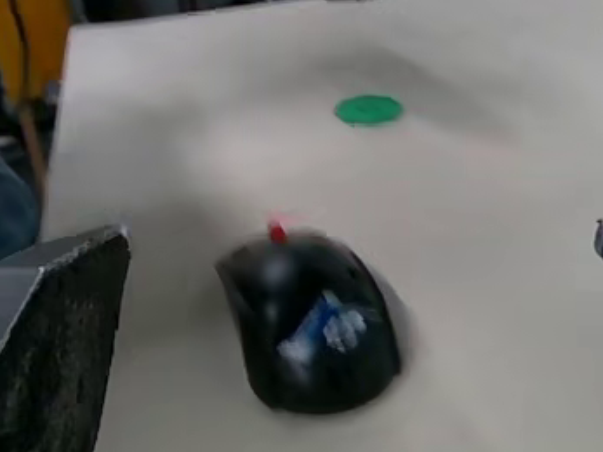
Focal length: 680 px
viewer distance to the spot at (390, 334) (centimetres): 26.2
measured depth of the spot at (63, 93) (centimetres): 58.2
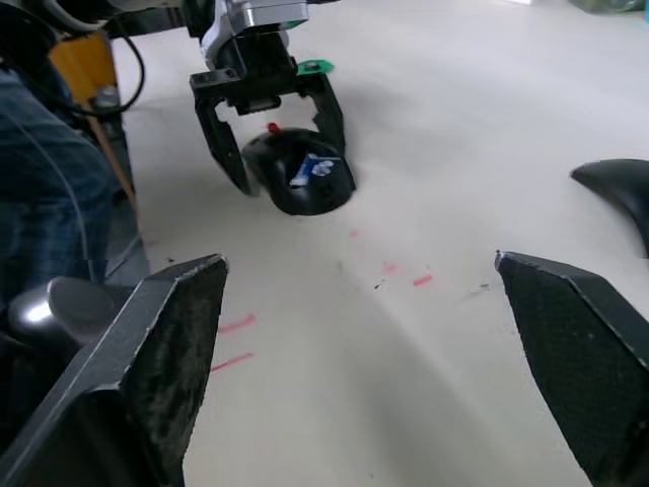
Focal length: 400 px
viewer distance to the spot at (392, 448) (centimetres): 14.8
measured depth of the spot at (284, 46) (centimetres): 27.5
